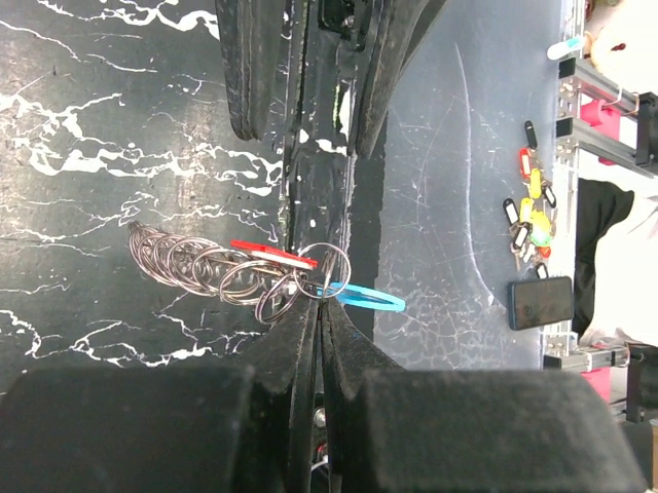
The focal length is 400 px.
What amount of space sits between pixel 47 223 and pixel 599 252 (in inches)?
39.13

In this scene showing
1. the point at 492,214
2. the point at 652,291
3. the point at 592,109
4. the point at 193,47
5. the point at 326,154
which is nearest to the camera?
the point at 193,47

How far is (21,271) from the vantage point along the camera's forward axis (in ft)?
1.001

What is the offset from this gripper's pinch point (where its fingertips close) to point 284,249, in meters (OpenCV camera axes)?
(-0.037, -0.019, 0.279)

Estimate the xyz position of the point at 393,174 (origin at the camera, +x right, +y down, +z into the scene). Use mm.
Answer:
(90, -94, 505)

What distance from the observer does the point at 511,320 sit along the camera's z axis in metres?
0.634

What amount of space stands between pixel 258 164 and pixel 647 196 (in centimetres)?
93.4

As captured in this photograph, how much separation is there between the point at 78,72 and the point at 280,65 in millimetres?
189

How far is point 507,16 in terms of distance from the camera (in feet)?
2.070

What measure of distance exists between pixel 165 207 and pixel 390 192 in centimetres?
26.8

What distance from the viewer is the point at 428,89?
1.766 ft

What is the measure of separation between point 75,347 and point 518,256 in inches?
24.12

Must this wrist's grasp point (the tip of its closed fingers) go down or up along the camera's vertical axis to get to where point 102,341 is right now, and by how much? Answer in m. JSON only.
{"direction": "down", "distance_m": 0.058}

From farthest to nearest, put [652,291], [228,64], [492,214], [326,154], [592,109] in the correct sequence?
[652,291], [592,109], [492,214], [326,154], [228,64]

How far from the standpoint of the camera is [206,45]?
1.244 feet

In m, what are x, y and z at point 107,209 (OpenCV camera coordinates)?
(-0.180, -0.034, 0.336)

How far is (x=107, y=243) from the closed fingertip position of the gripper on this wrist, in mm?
259

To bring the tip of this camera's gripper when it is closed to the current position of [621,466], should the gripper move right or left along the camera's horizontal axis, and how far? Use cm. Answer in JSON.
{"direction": "right", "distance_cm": 2.4}

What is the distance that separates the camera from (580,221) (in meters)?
0.819

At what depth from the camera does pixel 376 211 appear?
1.601ft

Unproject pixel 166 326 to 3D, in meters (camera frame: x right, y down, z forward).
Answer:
(-0.139, 0.069, 0.361)

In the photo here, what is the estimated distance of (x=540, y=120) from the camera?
0.679 m

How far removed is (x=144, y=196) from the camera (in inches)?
13.85

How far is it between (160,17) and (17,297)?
0.870 feet

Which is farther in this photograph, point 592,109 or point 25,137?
point 592,109

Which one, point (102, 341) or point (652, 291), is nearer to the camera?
point (102, 341)

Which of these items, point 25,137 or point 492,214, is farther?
point 492,214
